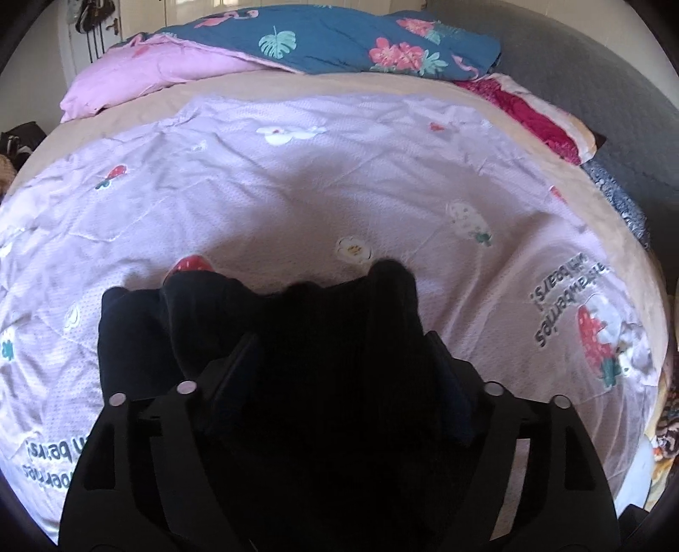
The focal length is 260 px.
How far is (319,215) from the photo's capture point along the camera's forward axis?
256mm

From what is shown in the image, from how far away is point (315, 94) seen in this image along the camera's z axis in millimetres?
482

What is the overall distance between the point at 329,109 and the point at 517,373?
44.3 centimetres

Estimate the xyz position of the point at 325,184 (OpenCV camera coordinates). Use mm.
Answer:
(-16, -96, 280)

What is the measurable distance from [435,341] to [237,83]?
745mm

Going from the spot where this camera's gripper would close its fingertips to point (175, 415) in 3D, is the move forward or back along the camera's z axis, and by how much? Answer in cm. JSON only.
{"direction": "back", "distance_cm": 7.7}

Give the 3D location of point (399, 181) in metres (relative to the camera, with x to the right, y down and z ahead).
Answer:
(0.072, -0.106, 0.294)

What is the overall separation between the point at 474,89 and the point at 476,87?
16mm

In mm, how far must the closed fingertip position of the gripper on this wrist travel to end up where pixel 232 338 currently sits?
73

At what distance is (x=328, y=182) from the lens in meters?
0.282

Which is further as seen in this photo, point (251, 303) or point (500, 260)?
point (500, 260)

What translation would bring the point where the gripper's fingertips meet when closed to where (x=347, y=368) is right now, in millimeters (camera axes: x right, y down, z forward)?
(5, 27, 24)

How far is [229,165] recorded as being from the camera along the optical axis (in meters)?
0.286

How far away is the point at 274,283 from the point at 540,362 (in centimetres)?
26.0

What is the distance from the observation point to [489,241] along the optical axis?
0.852 ft

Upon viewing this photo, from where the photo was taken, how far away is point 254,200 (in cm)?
25.9

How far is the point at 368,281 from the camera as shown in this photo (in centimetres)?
20.6

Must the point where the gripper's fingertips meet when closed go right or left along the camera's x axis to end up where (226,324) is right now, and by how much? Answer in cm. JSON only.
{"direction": "left", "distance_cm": 7.5}

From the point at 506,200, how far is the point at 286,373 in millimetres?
359

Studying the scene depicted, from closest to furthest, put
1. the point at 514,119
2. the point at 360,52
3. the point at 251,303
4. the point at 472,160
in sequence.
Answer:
the point at 251,303 < the point at 472,160 < the point at 360,52 < the point at 514,119

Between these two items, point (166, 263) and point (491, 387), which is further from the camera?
point (166, 263)

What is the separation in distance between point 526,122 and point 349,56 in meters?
0.629

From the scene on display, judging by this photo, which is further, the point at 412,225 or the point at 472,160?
the point at 472,160

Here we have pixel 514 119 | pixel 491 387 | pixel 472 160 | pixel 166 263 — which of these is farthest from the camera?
pixel 514 119

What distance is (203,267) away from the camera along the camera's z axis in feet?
0.684

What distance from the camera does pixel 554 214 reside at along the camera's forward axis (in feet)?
0.978

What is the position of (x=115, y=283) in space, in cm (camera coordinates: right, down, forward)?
(-21.4, 1.3, 18.2)
